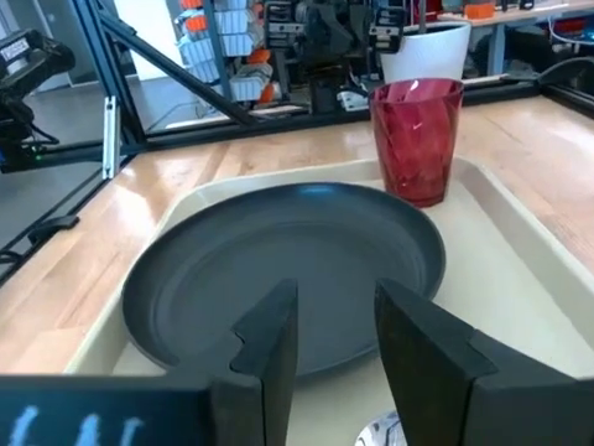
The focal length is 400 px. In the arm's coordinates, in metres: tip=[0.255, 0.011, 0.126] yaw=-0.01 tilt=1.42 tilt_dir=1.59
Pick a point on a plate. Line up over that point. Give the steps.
Plate: at (284, 268)
Where the gripper would land: below the image
Error right in the image ≈ -0.043 m
Error up in the image ≈ 0.196 m
Image right, in the arm's axes = (cos(yaw), sin(yaw)) = (cos(-0.01), sin(-0.01)) = (1.000, -0.010)
Image up, in the arm's axes = (-sin(yaw), cos(yaw)) = (0.010, 1.000)
Move = error right · image right + error up · image up = -0.043 · (1.000, -0.010) + 0.196 · (0.010, 1.000) = (-0.041, 0.196) m
Target = tip + move = (0.255, 0.011) + (-0.041, 0.196) = (0.214, 0.207) m
Length of the move = √((-0.041)² + 0.196²) = 0.200 m
Lined up to begin with (within 0.02 m)? 0.200 ≥ 0.02, so no
